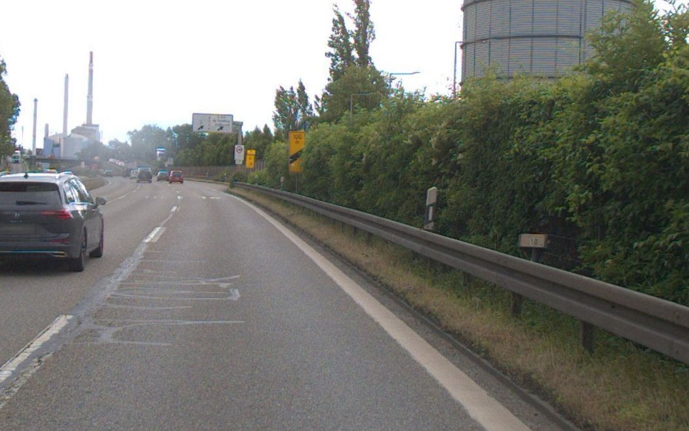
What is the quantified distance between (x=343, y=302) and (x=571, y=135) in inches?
148

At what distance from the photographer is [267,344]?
9556mm

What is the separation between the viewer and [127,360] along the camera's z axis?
855cm

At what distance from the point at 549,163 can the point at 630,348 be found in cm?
363

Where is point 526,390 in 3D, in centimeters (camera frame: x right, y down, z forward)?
(128, 118, 768)

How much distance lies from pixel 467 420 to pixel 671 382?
4.11 feet

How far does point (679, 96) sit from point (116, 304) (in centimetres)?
689

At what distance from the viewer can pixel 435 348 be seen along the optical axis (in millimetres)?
9564

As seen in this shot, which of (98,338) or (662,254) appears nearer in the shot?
(662,254)

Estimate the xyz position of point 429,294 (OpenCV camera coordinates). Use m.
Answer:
(0.98, 0.86, 12.36)

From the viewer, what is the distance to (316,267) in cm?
1780

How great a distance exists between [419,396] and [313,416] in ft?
3.37

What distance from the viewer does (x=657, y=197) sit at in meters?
8.32

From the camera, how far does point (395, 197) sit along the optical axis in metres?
20.0

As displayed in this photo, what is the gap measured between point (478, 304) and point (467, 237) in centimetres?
280

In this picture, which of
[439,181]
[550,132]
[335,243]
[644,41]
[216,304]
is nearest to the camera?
[644,41]

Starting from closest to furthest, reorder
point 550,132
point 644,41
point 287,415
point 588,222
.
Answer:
1. point 287,415
2. point 644,41
3. point 588,222
4. point 550,132

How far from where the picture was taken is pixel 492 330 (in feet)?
31.0

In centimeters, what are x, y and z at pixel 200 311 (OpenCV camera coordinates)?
(-160, 103, 1179)

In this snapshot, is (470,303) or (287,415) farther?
(470,303)

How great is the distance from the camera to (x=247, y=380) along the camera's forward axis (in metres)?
7.91

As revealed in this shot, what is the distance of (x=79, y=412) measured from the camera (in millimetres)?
6656

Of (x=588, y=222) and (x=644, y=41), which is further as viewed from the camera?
(x=588, y=222)
